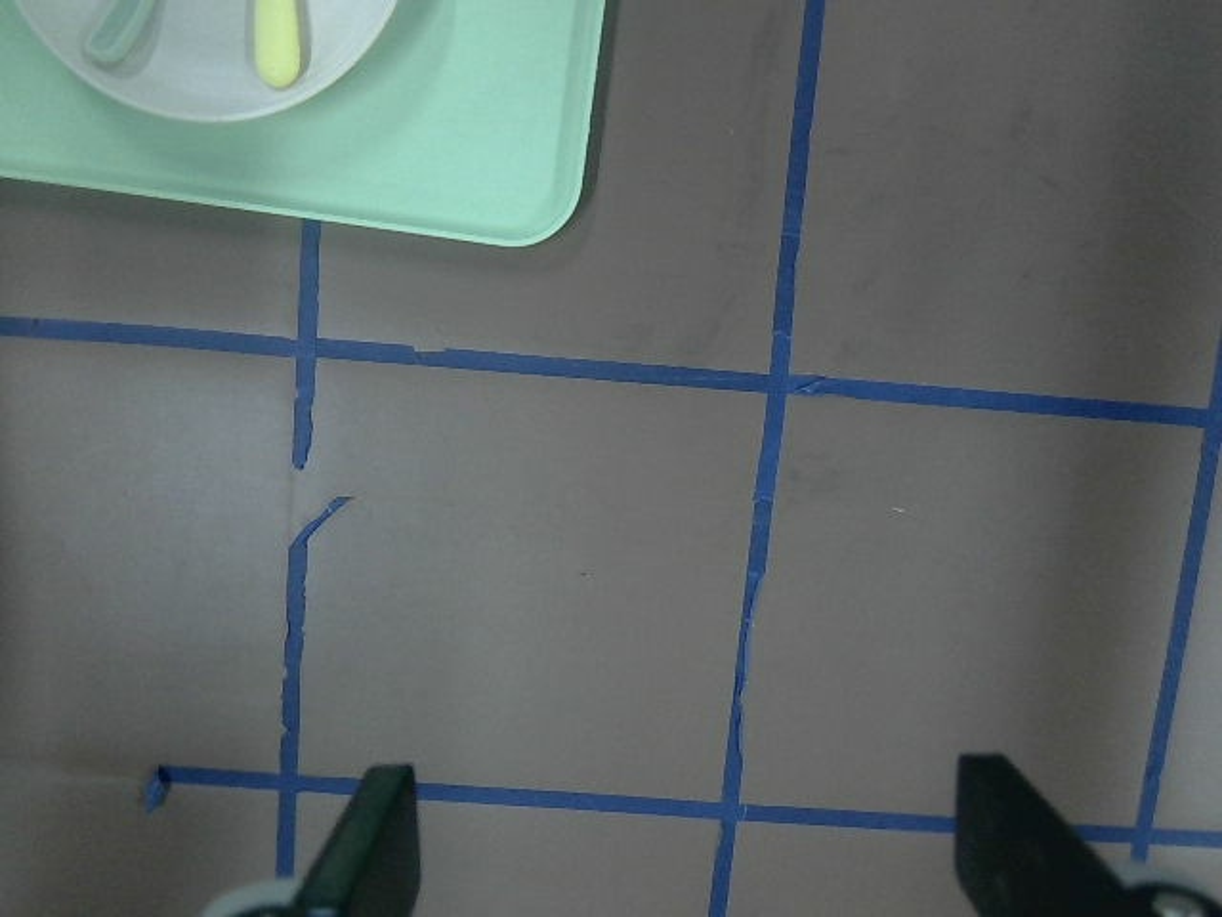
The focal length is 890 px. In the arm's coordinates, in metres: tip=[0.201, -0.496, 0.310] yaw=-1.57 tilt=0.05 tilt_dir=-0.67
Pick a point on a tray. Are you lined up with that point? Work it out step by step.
Tray: at (451, 134)
Where the gripper would land: (624, 531)
Offset right in the picture ≈ -0.082 m
Offset up in the picture ≈ 0.206 m
Picture right, in the arm's axes = (cos(yaw), sin(yaw)) = (cos(-1.57), sin(-1.57)) = (0.001, -1.000)
Picture up, in the arm's axes = (-sin(yaw), cos(yaw)) = (1.000, 0.001)
Move = offset right · picture right + offset up · picture up = -0.082 · (0.001, -1.000) + 0.206 · (1.000, 0.001) = (0.206, 0.082) m
New position = tip + move = (0.201, -0.496) + (0.206, 0.082) = (0.407, -0.414) m
Distance to move = √(0.206² + 0.082²) = 0.222 m
Lined up (within 0.02 m)? 0.222 ≥ 0.02, so no
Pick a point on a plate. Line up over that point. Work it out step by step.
Plate: at (188, 71)
Where the gripper would land: (624, 531)
Offset right in the picture ≈ -0.211 m
Offset up in the picture ≈ 0.239 m
Picture right, in the arm's axes = (cos(yaw), sin(yaw)) = (cos(-1.57), sin(-1.57)) = (0.001, -1.000)
Picture up, in the arm's axes = (-sin(yaw), cos(yaw)) = (1.000, 0.001)
Move = offset right · picture right + offset up · picture up = -0.211 · (0.001, -1.000) + 0.239 · (1.000, 0.001) = (0.239, 0.211) m
New position = tip + move = (0.201, -0.496) + (0.239, 0.211) = (0.440, -0.285) m
Distance to move = √(0.239² + 0.211²) = 0.319 m
Lined up already (within 0.02 m)? 0.319 ≥ 0.02, so no
